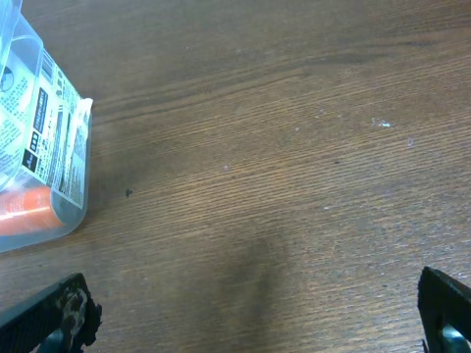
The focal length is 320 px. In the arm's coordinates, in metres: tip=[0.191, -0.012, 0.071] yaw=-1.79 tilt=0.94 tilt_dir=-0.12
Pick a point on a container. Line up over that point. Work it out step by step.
Container: pixel (11, 119)
Going straight down, the gripper lands at: (263, 318)
Offset right in the image ≈ -0.111 m
Offset up in the image ≈ 0.080 m
Image right, in the arm's axes = (cos(yaw), sin(yaw)) = (cos(-1.79), sin(-1.79)) = (-0.217, -0.976)
Image up, in the arm's axes = (-sin(yaw), cos(yaw)) = (0.976, -0.217)
Move = offset right × image right + offset up × image up = -0.111 × (-0.217, -0.976) + 0.080 × (0.976, -0.217) = (0.102, 0.091) m
Goal = tip + move = (0.191, -0.012) + (0.102, 0.091) = (0.293, 0.079) m
Distance to move = √(0.102² + 0.091²) = 0.137 m
Lined up before the move (within 0.02 m)? 0.137 ≥ 0.02, so no
